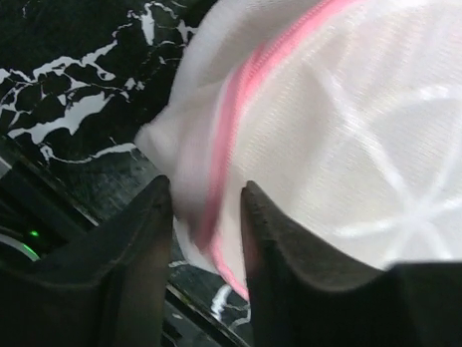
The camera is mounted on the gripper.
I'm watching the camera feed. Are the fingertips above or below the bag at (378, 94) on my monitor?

below

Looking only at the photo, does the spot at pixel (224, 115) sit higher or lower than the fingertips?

higher

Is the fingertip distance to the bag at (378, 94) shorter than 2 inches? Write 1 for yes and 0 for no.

0

